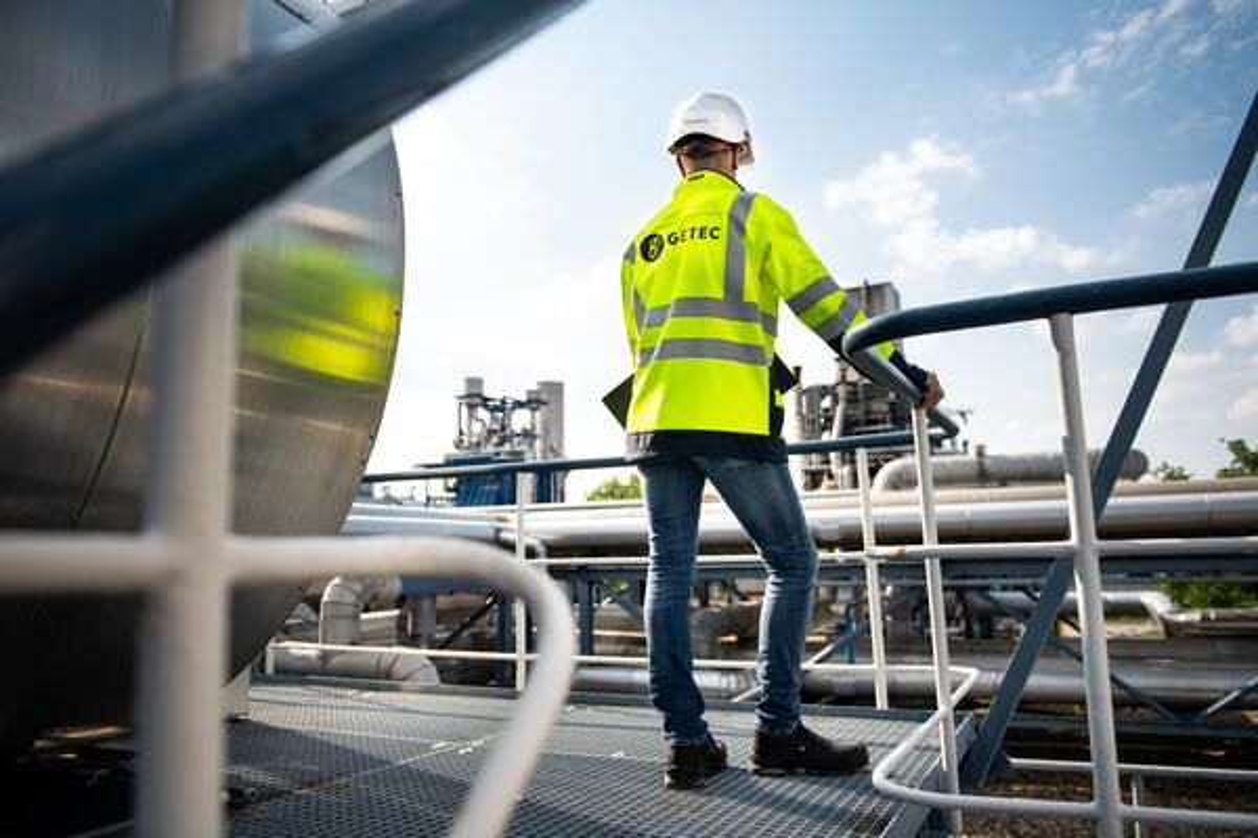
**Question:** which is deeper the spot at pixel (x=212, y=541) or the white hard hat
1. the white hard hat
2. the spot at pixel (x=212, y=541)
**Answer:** 1.

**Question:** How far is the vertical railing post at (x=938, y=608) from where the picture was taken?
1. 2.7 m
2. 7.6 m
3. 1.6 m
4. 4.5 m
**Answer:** 1.

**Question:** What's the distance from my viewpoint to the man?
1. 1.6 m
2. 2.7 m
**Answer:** 2.

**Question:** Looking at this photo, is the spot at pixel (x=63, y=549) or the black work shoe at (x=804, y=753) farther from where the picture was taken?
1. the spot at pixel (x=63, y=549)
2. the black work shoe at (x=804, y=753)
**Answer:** 2.

